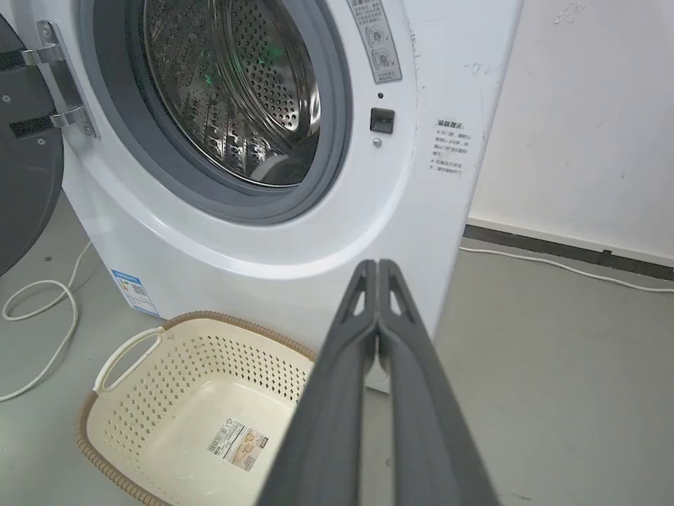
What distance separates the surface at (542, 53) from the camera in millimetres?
732
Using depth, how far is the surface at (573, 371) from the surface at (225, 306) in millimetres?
713
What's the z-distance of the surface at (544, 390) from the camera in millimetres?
631
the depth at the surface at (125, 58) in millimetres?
510
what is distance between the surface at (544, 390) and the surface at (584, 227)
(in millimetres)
483
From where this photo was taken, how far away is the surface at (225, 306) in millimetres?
635
